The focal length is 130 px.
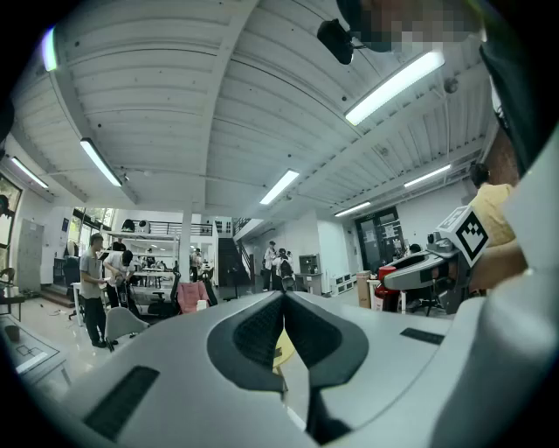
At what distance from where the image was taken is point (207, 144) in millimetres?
1427

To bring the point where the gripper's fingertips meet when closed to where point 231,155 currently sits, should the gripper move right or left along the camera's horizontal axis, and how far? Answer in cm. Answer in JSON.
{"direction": "left", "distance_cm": 84.3}

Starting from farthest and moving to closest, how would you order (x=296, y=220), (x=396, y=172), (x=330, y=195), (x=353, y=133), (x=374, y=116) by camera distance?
(x=296, y=220) → (x=330, y=195) → (x=396, y=172) → (x=353, y=133) → (x=374, y=116)

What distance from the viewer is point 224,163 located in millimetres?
2062

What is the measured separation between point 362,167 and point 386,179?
1.126 meters

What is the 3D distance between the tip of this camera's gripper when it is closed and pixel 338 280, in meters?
4.266

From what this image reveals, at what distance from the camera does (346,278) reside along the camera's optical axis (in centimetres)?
384.1

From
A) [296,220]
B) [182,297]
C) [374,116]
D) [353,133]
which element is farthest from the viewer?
[296,220]

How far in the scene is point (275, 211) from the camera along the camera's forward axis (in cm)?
396.8

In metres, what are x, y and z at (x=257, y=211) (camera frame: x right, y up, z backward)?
(-0.812, 0.464, -4.170)

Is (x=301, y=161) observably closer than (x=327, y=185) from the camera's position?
Yes

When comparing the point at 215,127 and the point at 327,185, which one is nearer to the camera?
the point at 215,127

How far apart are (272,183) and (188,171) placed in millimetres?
1729

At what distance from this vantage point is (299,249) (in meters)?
4.709

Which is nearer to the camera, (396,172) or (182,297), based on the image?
(182,297)

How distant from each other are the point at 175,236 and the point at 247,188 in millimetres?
1986

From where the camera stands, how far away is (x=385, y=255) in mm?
4335

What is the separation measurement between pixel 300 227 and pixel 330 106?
3831 mm

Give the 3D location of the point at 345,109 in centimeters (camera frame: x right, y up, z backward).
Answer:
(78.4, 144.8, -124.2)

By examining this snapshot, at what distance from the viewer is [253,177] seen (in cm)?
256.9

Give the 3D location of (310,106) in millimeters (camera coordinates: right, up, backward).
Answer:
(332, 1423, -1240)

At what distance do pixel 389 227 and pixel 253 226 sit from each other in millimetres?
5319

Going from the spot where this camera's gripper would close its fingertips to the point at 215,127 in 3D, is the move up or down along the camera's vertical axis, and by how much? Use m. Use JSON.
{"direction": "up", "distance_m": 1.341}

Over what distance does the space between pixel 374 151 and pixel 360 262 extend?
4532 millimetres

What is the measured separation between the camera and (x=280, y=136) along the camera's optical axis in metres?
1.672

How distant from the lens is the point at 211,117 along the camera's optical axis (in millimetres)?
1091

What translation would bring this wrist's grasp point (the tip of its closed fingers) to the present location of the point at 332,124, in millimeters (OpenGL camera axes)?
(672, 1438, -1378)
